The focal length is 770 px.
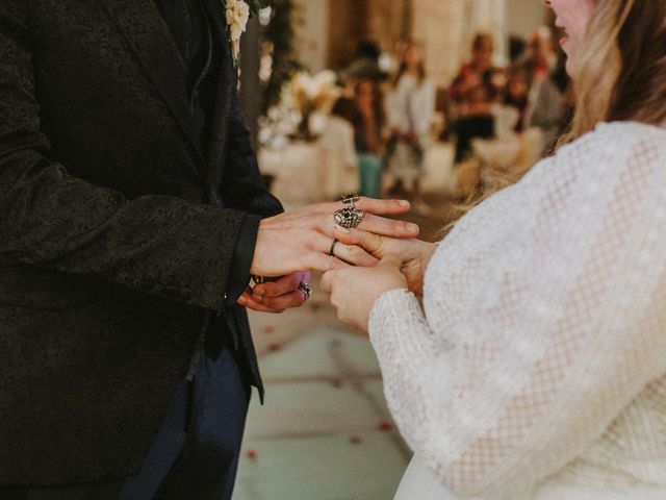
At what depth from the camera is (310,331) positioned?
16.9 ft

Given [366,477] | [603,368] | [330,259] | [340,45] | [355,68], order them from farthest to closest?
[340,45], [355,68], [366,477], [330,259], [603,368]

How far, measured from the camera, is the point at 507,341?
0.91 meters

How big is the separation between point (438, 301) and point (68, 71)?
721 mm

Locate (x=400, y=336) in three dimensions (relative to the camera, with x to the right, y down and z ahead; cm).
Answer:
(9, 12, 103)

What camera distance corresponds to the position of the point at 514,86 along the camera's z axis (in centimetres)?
893

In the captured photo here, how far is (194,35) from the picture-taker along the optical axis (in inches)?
60.3

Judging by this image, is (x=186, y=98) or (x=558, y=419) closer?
(x=558, y=419)

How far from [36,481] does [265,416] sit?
8.60 ft

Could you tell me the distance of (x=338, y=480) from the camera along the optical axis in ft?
11.0

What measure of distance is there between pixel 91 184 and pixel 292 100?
9.27 m

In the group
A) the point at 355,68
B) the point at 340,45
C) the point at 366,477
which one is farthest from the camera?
the point at 340,45

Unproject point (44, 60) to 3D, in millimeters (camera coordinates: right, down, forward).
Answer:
(-470, -307, 1254)

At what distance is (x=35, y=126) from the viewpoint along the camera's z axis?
48.1 inches

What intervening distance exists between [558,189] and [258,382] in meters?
1.00

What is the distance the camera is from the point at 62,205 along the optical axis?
1.19 metres

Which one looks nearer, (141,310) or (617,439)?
(617,439)

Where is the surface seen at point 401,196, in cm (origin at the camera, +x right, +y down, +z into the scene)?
(90, -71, 1015)

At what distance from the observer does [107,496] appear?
1444mm

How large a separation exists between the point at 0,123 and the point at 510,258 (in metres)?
0.79

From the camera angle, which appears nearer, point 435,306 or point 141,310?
point 435,306

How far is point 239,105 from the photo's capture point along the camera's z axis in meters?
1.82

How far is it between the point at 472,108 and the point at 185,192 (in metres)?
7.79
